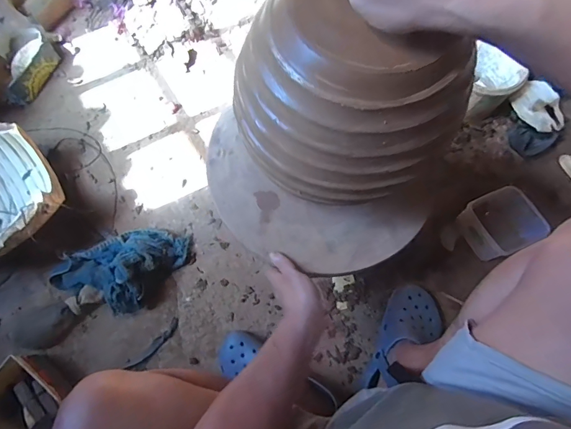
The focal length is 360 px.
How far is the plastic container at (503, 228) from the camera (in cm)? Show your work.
Endpoints: (465, 240), (535, 206)
Physical span: about 17.8 cm
Span in pixels = sqrt((535 - 465)^2 + (240 - 206)^2) = 78 px
Depth = focal length * physical span / span in pixels = 360 * 17.8 / 78 = 82.2 cm
